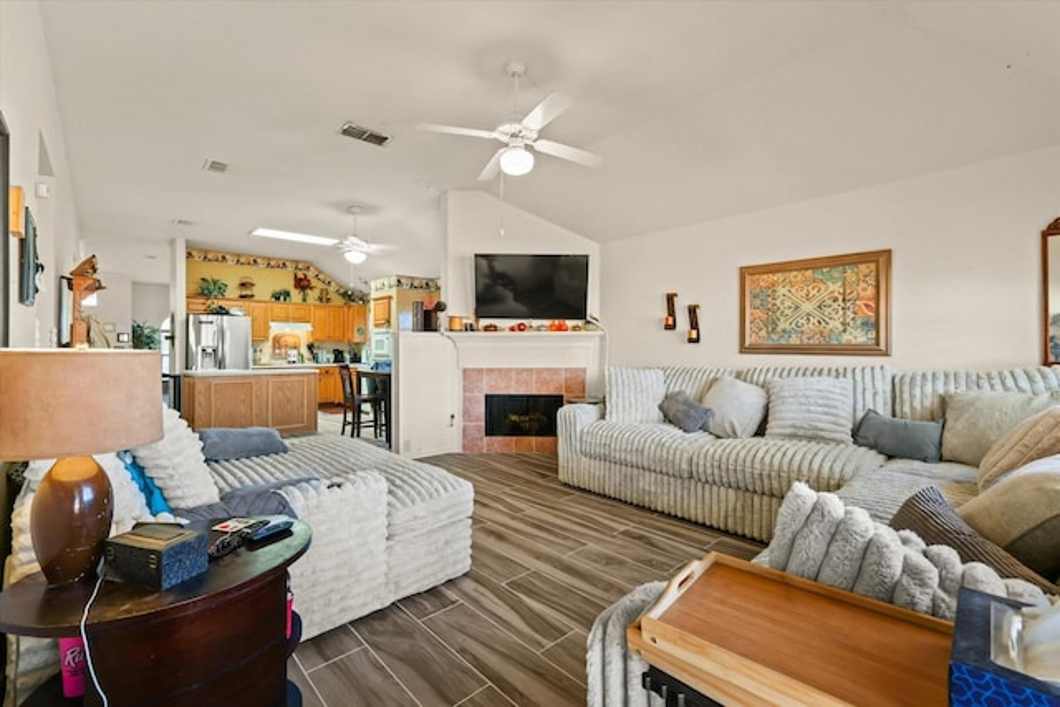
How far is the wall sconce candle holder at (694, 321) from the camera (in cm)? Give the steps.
Opposite edges: (693, 304), (693, 343)
Real size across the view ~ 37.7 cm
Size in pixels = 343 - 304 = 39 px
Focal length ~ 480 px
Distance from the camera = focal length * real size / size in pixels = 480 * 37.7 / 39 = 464.0 cm
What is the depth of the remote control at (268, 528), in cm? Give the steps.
Opposite edges: (242, 532), (294, 521)
Real size across the view ~ 15.7 cm
Size in pixels = sqrt((294 - 242)**2 + (532 - 521)**2) = 53 px
Distance from the camera = focal length * real size / size in pixels = 480 * 15.7 / 53 = 142.2 cm
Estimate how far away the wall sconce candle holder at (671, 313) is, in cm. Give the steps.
Opposite edges: (672, 291), (669, 330)
Real size across the view ~ 38.5 cm
Size in pixels = sqrt((672 - 669)**2 + (330 - 291)**2) = 39 px
Distance from the camera = focal length * real size / size in pixels = 480 * 38.5 / 39 = 473.8 cm
